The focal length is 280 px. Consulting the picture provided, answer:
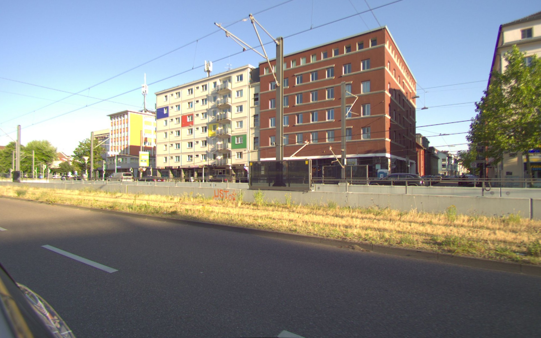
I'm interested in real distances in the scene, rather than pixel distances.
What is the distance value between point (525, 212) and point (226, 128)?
50.4m

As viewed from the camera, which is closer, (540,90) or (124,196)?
(124,196)

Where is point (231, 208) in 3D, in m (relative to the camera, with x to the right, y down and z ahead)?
(-1.35, 1.54, 10.99)

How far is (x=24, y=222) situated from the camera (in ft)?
28.9

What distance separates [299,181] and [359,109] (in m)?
31.3

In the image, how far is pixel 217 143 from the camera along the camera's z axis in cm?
5511

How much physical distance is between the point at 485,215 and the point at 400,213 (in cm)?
203

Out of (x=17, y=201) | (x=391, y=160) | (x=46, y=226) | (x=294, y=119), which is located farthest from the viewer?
(x=294, y=119)

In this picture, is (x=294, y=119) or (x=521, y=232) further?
(x=294, y=119)

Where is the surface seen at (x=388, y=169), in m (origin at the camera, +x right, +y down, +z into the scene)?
(16.42, 0.15, 37.87)

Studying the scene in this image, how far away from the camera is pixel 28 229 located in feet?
25.3

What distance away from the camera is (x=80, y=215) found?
10.0 m

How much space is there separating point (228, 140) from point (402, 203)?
47335mm

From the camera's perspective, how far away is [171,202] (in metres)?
13.8

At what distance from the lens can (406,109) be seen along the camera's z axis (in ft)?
167

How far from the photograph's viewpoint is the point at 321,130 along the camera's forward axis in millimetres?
42116

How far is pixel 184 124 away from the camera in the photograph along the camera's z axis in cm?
6132

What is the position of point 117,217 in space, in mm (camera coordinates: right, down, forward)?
(-5092, 1626, 9609)

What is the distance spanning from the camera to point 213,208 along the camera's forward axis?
10.8m

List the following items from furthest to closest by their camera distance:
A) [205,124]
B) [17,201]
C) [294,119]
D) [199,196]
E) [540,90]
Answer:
[205,124] → [294,119] → [540,90] → [17,201] → [199,196]

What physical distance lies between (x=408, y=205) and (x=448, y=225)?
6.92 feet

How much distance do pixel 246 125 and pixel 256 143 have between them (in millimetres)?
3831

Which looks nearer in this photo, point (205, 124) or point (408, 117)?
point (408, 117)
